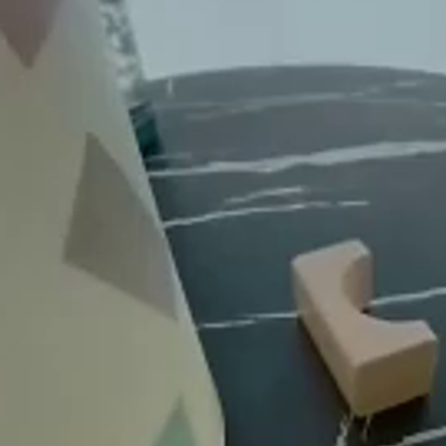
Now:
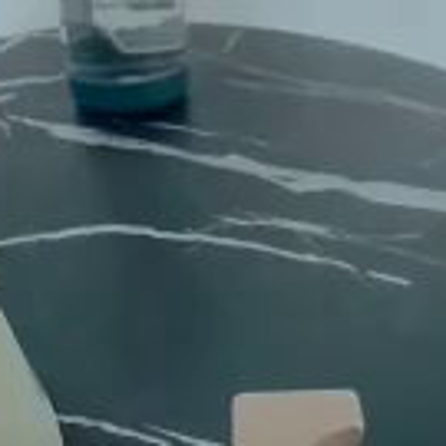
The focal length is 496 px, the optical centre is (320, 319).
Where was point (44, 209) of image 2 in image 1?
hidden
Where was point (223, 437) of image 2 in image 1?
[287, 301]
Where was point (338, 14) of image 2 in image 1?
[241, 47]
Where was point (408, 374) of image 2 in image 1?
[389, 245]
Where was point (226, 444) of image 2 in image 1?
[290, 306]
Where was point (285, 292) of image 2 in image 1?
[290, 228]
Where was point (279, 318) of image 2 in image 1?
[293, 243]
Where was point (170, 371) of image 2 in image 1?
[236, 288]
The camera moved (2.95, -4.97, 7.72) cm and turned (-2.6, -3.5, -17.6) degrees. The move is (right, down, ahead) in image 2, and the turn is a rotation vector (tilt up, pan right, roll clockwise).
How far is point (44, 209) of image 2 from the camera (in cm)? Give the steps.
Same point in image 1: hidden, so can't triangulate
Depth ≈ 19.6 cm
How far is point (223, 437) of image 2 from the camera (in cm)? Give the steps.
Same point in image 1: (287, 301)
Lens distortion: small
With the camera's turn undone = (287, 301) rotated by (2.6, 3.5, 17.6) degrees = (327, 274)
Disparity in y = 274 − 437 = -163 px
Pixels from centre = 274 − 319 = -45 px
Depth = (focal length × move down − pixels from centre × move ahead) ÷ disparity = (496 × (-4.97) − (-45) × 7.72) ÷ (-163) = (-2465.12 − (-347.4)) ÷ (-163) = -2117.72 ÷ (-163) = 13.0 cm
